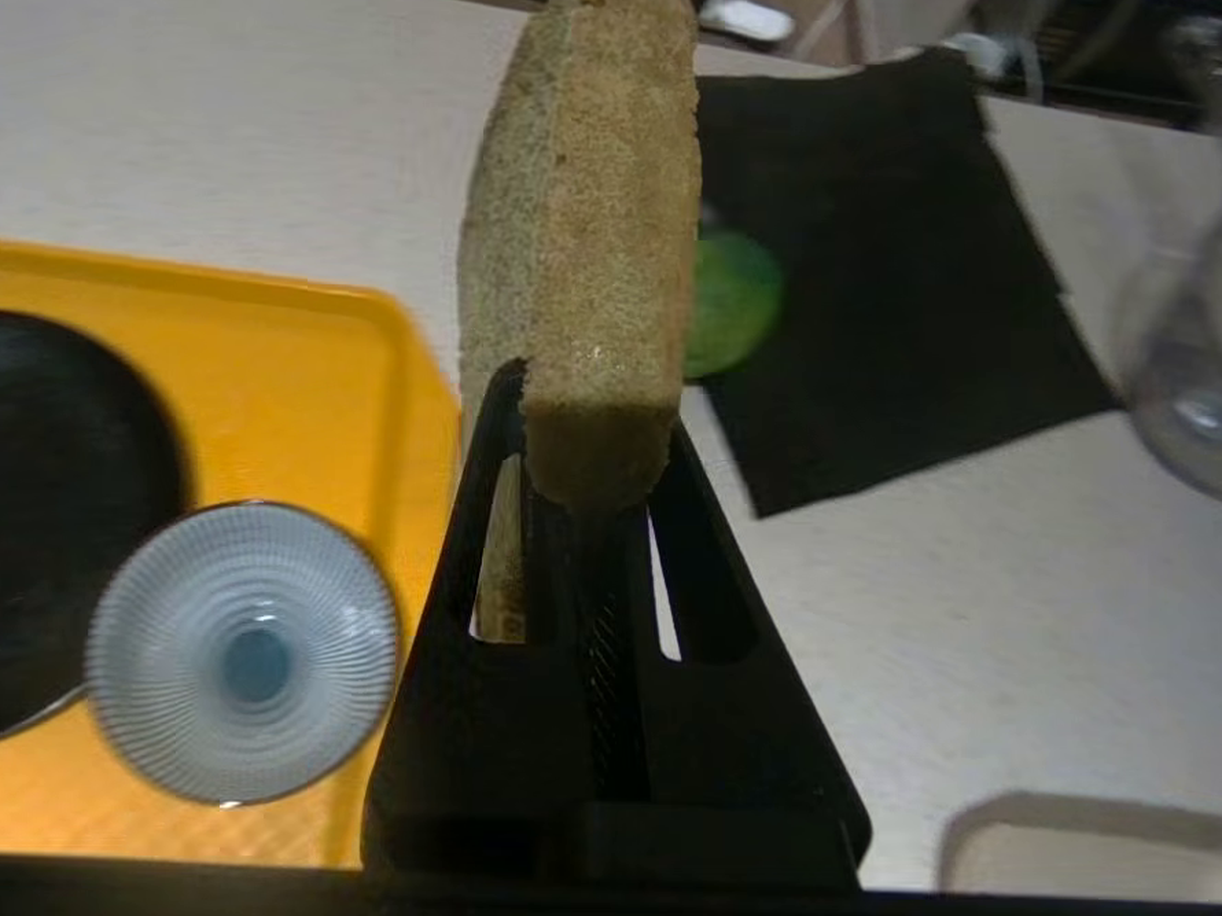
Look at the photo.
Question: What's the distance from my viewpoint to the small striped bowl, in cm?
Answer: 39.0

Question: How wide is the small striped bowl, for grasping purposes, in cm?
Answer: 11.6

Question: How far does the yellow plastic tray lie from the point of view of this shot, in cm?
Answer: 45.5

